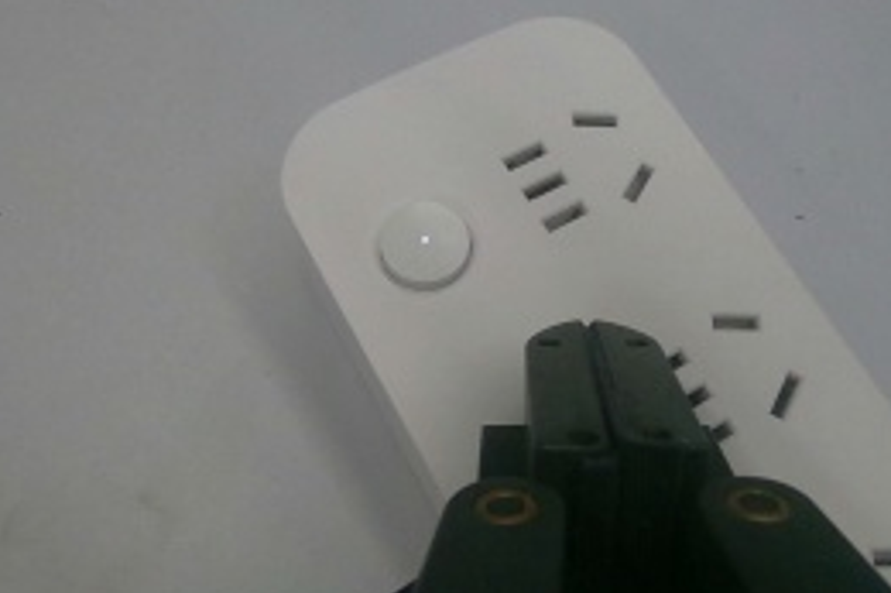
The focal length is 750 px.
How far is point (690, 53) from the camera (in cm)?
17.4
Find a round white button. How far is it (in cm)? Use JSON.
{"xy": [423, 248], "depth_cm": 11.7}
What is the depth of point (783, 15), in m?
0.180
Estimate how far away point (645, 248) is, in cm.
12.1
